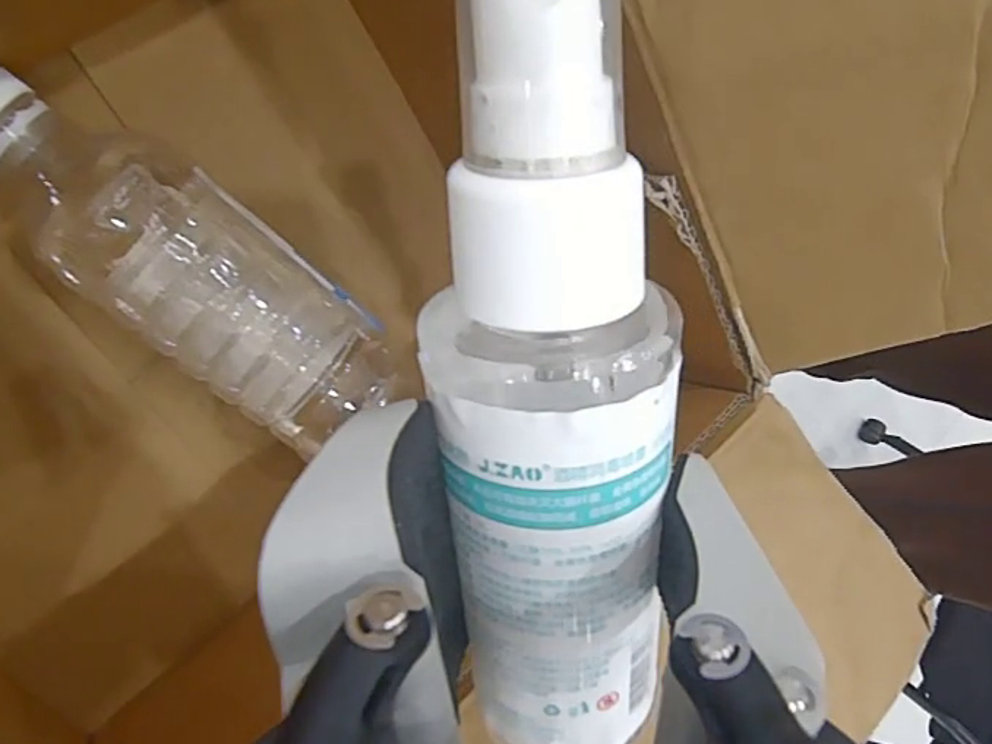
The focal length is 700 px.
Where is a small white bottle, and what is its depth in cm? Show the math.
Position in the image: (549, 352)
Opposite edges: (419, 328), (681, 328)
Span in pixels = 681 - 419 = 262 px
Actual span: about 4.0 cm
Depth = focal length * actual span / span in pixels = 700 * 4.0 / 262 = 10.7 cm
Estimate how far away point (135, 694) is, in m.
0.315
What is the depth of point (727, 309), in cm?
25.8
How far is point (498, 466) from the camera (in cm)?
10.6
